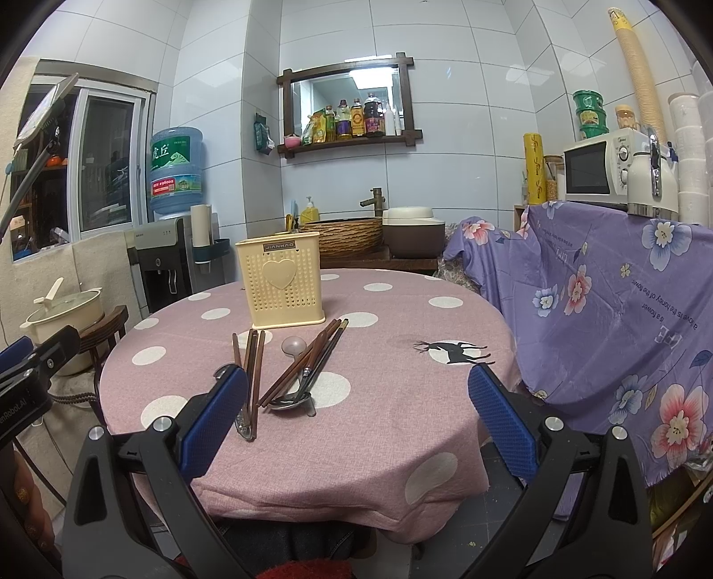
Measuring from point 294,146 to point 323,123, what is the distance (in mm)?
197

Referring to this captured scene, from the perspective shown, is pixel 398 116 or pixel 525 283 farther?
pixel 398 116

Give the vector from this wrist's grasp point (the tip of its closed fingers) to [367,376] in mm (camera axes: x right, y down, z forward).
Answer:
(12, 70, 189)

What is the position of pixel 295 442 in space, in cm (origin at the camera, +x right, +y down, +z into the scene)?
(-5.6, 14.0, 21.6)

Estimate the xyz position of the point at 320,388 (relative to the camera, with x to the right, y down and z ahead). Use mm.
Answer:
(-42, 115, 297)

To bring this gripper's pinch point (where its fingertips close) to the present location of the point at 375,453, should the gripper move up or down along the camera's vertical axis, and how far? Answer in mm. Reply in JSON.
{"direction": "down", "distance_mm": 103}

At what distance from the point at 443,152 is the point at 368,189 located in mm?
451

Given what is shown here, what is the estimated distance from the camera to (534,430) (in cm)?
6.1

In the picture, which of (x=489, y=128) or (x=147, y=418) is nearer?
(x=147, y=418)

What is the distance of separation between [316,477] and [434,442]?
0.343ft

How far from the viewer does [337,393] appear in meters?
0.29

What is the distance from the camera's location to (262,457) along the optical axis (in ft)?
0.64

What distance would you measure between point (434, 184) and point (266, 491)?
4.718ft

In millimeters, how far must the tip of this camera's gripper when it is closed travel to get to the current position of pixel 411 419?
151

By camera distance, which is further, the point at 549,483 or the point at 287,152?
the point at 287,152

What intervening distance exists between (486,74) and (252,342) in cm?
170.1

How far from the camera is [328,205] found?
57.06 inches

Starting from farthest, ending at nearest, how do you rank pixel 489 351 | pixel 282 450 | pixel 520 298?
pixel 520 298 > pixel 489 351 > pixel 282 450

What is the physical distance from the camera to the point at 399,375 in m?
0.31

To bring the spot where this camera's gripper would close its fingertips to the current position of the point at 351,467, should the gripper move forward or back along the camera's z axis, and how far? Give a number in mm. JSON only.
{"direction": "forward", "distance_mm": 58}

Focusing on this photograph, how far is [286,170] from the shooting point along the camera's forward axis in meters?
1.43

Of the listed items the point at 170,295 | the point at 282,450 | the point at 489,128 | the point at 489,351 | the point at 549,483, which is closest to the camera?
the point at 549,483

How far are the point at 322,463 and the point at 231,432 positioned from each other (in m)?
0.10

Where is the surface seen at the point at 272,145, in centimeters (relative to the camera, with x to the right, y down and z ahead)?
(-41.4, -69.4, 116.6)

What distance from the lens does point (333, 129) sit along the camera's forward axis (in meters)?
1.26

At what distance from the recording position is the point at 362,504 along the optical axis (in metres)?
0.17

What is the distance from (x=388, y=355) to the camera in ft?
1.19
